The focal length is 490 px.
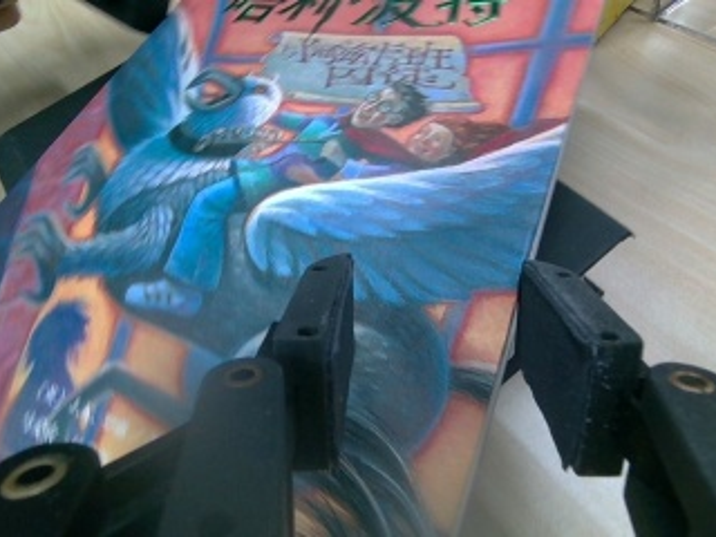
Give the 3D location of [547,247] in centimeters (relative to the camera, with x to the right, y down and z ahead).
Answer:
(5.1, -0.6, 12.8)

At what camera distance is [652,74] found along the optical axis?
19.9 cm

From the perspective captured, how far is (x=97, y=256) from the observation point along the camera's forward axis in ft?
0.419

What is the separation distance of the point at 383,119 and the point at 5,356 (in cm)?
10.6

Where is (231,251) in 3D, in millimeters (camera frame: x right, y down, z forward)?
(-29, -4, 115)

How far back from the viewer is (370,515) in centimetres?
7.8

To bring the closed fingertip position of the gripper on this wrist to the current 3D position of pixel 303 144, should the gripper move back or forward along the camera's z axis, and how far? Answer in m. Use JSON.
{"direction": "forward", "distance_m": 0.022}

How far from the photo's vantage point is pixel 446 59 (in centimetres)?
13.8

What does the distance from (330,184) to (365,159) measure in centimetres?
1.1

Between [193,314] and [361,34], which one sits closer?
[193,314]

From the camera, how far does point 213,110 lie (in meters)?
0.158

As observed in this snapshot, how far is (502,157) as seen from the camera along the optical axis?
10.7 cm

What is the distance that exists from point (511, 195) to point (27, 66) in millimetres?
353

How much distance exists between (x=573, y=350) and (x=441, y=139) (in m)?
0.065

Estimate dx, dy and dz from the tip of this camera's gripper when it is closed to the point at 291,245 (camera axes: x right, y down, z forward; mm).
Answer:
(-32, -12, -1)

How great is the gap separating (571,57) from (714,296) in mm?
90

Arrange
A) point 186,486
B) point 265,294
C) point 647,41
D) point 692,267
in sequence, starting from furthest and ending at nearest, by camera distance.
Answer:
1. point 647,41
2. point 692,267
3. point 265,294
4. point 186,486

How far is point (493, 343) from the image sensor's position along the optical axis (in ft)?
0.281

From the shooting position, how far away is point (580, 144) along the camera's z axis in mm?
190

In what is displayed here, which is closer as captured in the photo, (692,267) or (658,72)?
(692,267)

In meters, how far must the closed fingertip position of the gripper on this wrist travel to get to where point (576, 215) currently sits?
0.051

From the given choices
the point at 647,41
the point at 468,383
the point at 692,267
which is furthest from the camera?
the point at 647,41

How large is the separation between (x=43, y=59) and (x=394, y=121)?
306 millimetres

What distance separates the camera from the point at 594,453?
70mm

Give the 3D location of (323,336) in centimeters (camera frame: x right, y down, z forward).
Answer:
(-0.5, 1.0, 6.9)

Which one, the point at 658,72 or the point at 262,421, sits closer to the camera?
the point at 262,421

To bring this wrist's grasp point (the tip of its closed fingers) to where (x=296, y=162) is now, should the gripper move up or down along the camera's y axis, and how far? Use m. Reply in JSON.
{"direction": "up", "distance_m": 0.034}
